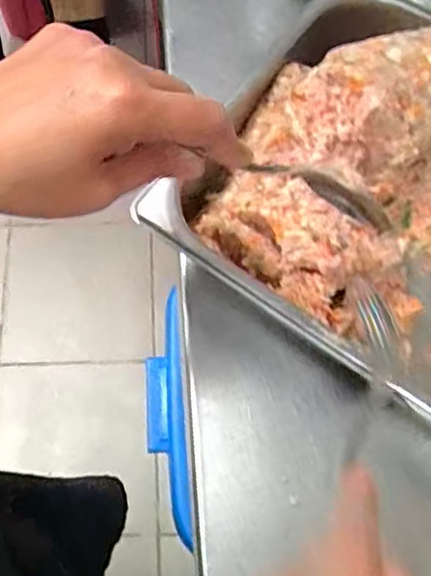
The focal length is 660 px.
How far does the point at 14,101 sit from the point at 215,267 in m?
0.17

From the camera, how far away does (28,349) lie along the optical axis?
1313mm

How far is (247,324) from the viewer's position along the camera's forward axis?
18.49 inches

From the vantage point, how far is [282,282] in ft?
1.38

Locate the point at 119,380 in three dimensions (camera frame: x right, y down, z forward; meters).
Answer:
(-0.189, 0.180, 1.303)

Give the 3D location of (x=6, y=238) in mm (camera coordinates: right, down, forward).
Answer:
(-447, -104, 1373)

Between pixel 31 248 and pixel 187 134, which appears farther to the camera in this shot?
pixel 31 248

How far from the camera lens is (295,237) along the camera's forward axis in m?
0.41

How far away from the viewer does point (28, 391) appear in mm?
1298

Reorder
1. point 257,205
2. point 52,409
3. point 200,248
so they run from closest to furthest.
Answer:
point 200,248 < point 257,205 < point 52,409

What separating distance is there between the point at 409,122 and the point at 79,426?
40.40 inches

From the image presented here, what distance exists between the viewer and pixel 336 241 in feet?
1.31

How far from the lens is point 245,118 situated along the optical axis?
451mm

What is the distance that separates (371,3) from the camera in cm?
47.0

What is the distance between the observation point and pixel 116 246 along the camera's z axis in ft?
4.47

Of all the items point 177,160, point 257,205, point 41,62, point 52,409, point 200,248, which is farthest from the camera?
point 52,409

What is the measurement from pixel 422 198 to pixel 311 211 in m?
0.09

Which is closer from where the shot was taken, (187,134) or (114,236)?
(187,134)

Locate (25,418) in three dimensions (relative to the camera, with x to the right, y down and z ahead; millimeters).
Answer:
(-370, 252, 1285)

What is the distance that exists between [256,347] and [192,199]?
0.370 feet

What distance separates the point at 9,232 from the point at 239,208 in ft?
3.43

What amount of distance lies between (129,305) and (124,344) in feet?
0.26

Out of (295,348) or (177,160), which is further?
(295,348)
